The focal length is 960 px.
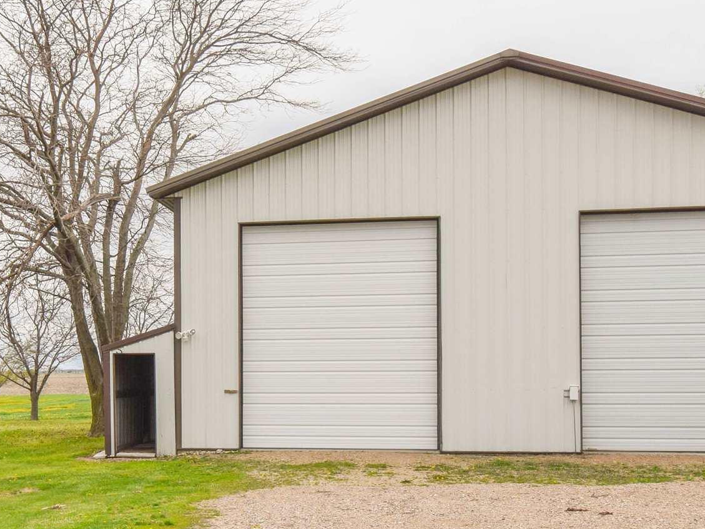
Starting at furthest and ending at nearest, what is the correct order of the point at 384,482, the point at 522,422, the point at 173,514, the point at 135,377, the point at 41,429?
1. the point at 41,429
2. the point at 135,377
3. the point at 522,422
4. the point at 384,482
5. the point at 173,514

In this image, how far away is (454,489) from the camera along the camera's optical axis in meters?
12.8

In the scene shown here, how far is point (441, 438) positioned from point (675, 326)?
419 cm

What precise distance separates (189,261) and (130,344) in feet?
6.36

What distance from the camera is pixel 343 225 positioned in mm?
17464

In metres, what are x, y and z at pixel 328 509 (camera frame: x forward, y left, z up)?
(10.92, 0.28, -2.78)

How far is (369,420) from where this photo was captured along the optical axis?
675 inches

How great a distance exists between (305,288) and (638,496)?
6.93m

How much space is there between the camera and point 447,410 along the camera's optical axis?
17.0 meters

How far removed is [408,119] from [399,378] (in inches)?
176

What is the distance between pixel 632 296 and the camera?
17530 millimetres

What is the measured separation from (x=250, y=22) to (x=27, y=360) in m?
17.4

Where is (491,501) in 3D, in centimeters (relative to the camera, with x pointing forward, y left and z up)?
(1167, -156, -278)

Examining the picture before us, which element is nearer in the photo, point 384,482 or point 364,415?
point 384,482

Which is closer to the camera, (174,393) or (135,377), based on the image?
(174,393)

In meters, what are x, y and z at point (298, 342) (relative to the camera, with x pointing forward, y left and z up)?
(17.15, 0.98, -1.38)

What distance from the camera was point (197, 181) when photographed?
17.3 metres

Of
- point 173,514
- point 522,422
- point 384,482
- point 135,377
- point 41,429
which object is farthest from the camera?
point 41,429

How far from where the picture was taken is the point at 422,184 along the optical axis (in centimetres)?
1748

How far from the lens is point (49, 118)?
2236 centimetres

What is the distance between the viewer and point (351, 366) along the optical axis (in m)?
17.2

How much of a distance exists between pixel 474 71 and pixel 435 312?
408 cm

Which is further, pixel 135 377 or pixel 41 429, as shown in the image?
pixel 41 429
